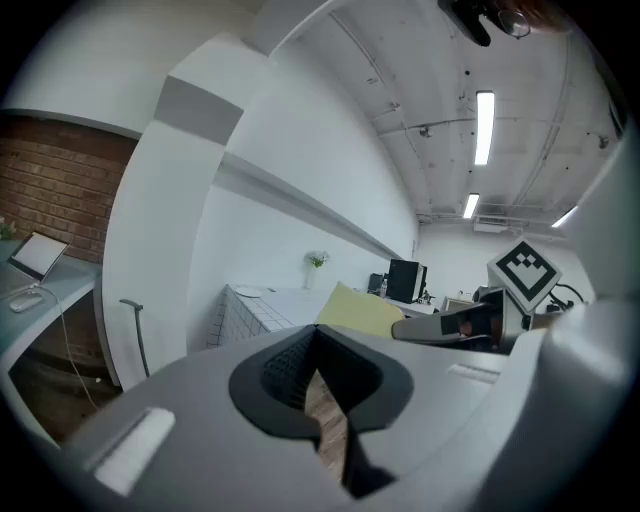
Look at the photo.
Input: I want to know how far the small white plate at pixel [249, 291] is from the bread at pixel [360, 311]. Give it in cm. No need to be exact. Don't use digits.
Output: Seventy centimetres
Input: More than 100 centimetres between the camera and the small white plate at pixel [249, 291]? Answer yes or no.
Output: No
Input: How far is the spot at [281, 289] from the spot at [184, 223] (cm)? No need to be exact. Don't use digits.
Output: Seventy centimetres
